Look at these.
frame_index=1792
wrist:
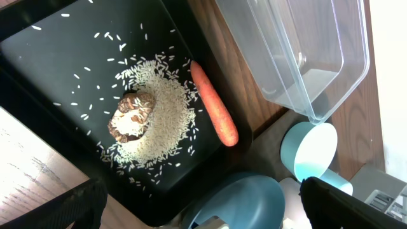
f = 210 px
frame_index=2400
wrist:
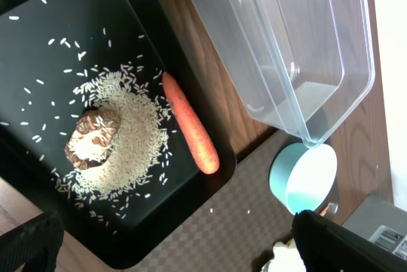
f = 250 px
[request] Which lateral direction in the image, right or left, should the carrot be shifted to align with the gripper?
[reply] Left.
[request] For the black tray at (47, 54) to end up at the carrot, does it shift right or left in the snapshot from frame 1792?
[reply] Right.
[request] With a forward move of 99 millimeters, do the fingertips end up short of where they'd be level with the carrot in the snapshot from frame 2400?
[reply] Yes.
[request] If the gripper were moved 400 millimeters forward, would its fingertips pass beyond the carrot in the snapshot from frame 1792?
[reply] Yes.
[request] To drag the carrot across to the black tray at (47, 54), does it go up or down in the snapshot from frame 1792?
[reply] Up.
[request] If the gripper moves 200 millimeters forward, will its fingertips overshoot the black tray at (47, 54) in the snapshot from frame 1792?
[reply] Yes.
